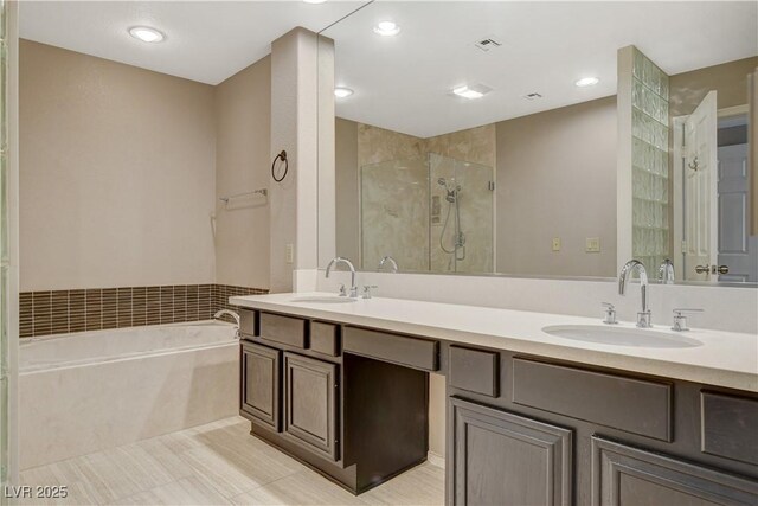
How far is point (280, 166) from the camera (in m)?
3.055
